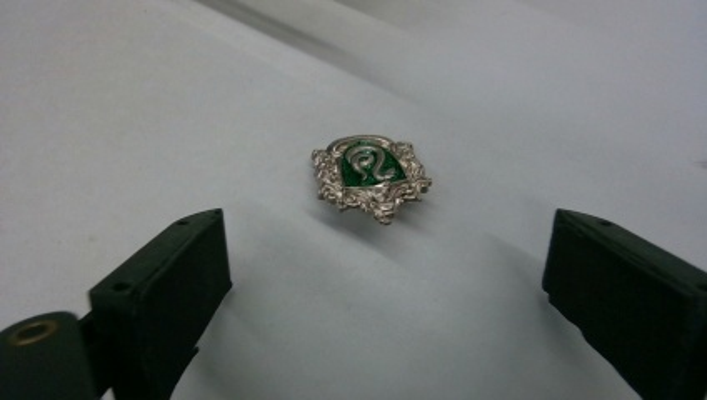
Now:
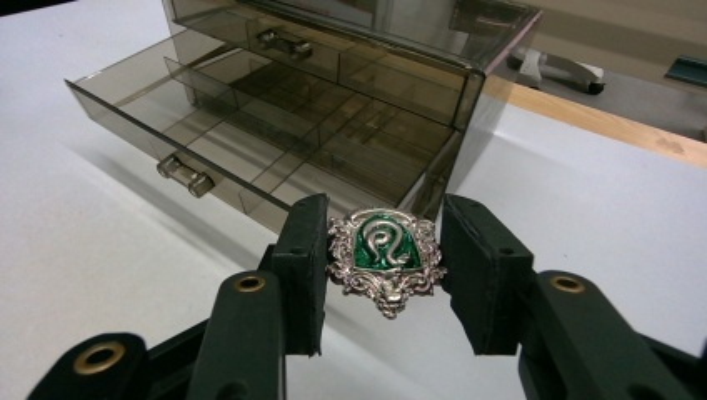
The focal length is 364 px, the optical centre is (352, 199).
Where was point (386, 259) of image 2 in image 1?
moved
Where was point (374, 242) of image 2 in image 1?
moved
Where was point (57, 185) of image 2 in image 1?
out of view
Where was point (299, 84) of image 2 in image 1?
out of view
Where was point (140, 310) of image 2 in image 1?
[67, 45]
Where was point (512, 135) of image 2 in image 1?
out of view
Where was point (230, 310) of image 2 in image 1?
on the gripper
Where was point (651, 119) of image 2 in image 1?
out of view
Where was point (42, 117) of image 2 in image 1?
out of view
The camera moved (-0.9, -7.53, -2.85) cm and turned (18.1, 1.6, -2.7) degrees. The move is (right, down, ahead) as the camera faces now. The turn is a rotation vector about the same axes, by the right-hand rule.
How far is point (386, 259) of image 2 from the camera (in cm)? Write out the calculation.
Same point in image 1: it moved, so can't triangulate
Estimated depth ≈ 9.2 cm
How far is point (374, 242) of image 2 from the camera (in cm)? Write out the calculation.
Same point in image 1: it moved, so can't triangulate
Estimated depth ≈ 9.4 cm
